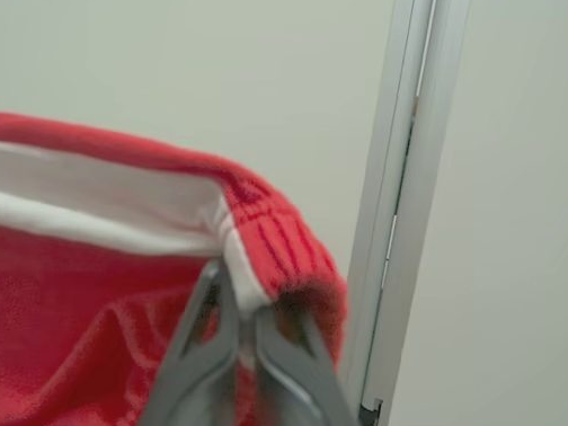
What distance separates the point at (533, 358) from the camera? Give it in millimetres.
564

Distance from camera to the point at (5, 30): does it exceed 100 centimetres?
No.

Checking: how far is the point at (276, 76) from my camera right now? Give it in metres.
0.661

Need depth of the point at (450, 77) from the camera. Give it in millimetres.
595

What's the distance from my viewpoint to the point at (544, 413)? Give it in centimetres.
55.9

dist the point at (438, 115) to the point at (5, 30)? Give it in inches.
24.7

